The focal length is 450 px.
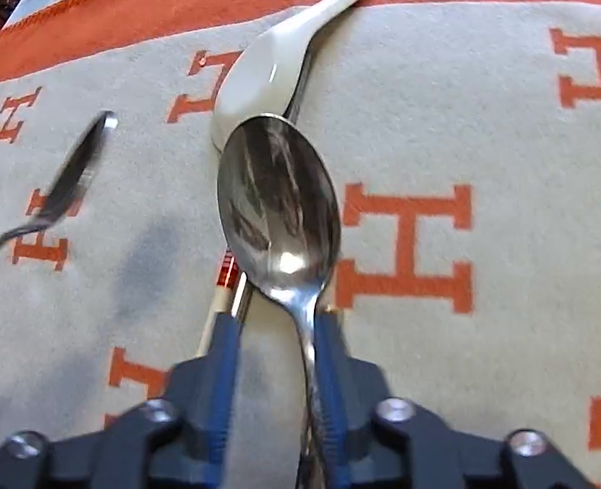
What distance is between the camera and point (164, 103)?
0.667 feet

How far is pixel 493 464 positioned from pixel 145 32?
0.266 meters

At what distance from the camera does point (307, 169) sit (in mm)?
138

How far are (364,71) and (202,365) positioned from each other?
136 mm

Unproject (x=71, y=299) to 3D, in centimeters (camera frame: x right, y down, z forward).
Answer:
(-10.2, 2.6, 17.9)

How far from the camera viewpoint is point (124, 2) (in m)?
0.255

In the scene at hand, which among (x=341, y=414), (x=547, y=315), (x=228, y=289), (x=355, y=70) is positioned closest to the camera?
(x=341, y=414)

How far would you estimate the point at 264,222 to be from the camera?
0.140 meters

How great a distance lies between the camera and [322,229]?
0.139 m

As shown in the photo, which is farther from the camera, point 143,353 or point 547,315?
point 143,353

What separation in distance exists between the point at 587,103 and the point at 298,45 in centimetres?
12.1

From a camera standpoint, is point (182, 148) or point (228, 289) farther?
point (182, 148)

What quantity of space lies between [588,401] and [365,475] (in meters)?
0.088

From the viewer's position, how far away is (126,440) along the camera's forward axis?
2.82 inches

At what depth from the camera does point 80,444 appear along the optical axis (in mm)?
75

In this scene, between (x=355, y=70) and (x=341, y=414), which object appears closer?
(x=341, y=414)

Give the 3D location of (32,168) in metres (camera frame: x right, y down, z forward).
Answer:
(-0.156, -0.042, 0.221)

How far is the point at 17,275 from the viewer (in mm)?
196

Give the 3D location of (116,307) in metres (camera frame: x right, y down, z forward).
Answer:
(-0.076, 0.027, 0.171)

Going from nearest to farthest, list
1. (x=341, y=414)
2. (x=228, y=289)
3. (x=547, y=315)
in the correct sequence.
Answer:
1. (x=341, y=414)
2. (x=547, y=315)
3. (x=228, y=289)

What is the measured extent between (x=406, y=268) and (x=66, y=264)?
0.150 meters

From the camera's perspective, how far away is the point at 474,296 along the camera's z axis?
0.437 ft

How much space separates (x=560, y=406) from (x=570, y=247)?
0.170 feet
